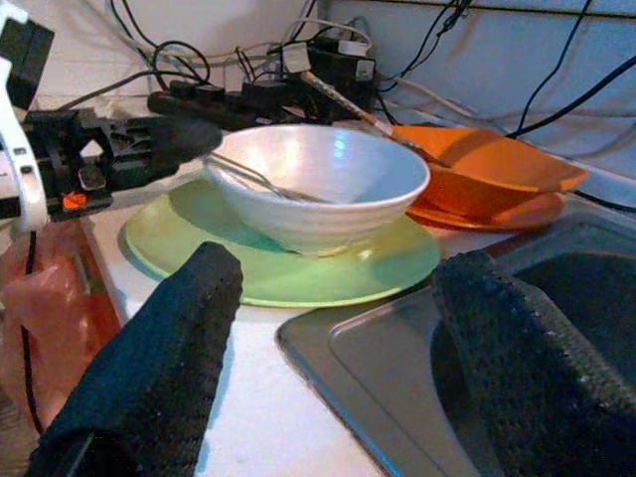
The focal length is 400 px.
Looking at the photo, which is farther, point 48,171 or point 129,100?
point 129,100

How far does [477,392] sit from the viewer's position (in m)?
0.08

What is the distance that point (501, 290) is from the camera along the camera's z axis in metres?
0.08

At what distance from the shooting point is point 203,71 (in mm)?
737

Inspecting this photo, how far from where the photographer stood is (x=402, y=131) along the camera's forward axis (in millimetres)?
455

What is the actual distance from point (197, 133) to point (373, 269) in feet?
0.49

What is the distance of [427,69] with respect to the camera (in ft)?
2.10

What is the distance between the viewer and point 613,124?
1.472 ft

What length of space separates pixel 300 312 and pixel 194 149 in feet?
0.40

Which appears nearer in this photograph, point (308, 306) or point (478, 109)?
point (308, 306)

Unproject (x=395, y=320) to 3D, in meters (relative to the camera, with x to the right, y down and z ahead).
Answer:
(0.048, 0.054, 0.247)

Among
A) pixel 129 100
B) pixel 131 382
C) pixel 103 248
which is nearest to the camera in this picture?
pixel 131 382

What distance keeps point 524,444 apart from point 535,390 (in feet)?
0.03

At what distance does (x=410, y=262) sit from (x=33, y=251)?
1.567 feet

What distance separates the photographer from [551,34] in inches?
18.60

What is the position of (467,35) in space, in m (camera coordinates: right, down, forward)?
(0.215, -0.286, 0.568)

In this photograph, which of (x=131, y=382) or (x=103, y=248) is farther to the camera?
(x=103, y=248)

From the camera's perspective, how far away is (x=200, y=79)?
708mm

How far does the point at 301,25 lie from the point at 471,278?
33.37 inches

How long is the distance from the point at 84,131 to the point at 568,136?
52.0cm

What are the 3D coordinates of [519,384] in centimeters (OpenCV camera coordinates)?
(3.5, 2.6, 6.9)

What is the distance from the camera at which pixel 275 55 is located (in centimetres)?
80.7

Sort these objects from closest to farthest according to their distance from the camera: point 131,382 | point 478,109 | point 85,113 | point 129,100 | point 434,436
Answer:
1. point 131,382
2. point 434,436
3. point 85,113
4. point 478,109
5. point 129,100
